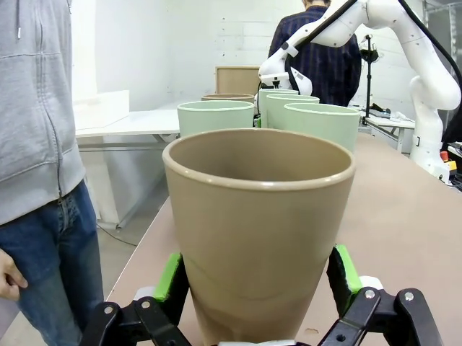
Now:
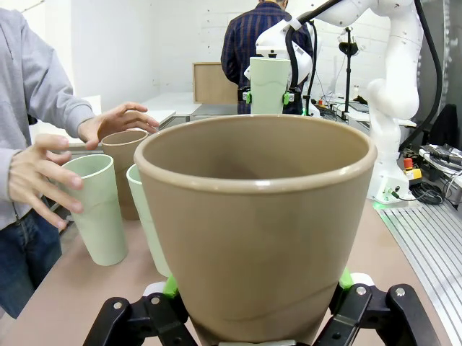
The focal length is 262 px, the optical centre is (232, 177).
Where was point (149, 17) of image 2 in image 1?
[165, 23]
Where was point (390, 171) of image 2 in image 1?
[436, 160]
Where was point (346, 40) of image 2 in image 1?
[366, 47]
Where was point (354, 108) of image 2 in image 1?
[373, 114]
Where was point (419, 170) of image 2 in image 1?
[454, 162]
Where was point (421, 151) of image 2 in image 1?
[449, 147]
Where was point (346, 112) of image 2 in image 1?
[367, 117]
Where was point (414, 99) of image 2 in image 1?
[457, 92]
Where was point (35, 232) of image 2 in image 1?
[75, 216]
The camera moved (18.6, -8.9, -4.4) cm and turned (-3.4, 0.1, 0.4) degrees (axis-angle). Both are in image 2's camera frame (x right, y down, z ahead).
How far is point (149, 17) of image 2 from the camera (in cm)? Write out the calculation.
In image 1: (165, 23)
Lens distortion: too large to triangulate
Depth by eye ≈ 281.1 cm
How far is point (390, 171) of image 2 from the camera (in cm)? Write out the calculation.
In image 1: (436, 160)
Lens distortion: too large to triangulate
Depth by eye ≈ 77.2 cm
